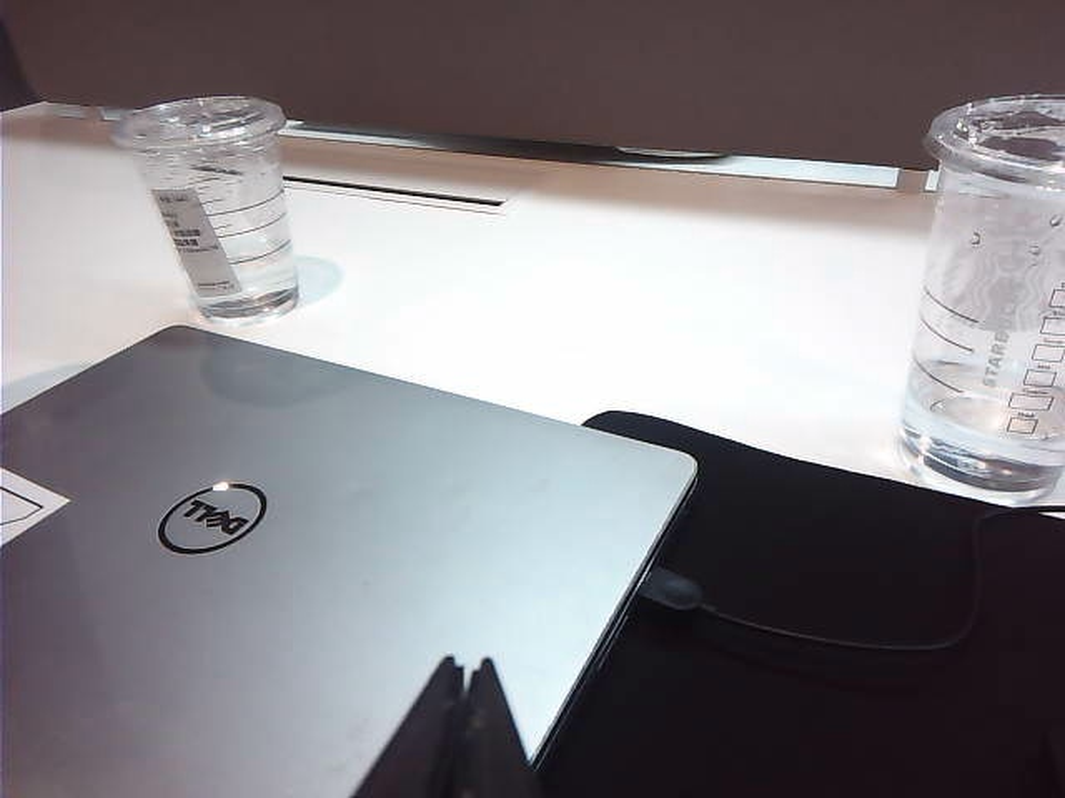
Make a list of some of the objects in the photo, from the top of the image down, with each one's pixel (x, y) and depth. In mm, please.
1. clear plastic cup: [212, 167]; 427 mm
2. clear plastic cup: [984, 409]; 296 mm
3. silver laptop: [233, 567]; 273 mm
4. black cable: [673, 591]; 262 mm
5. black desk mat: [681, 705]; 236 mm

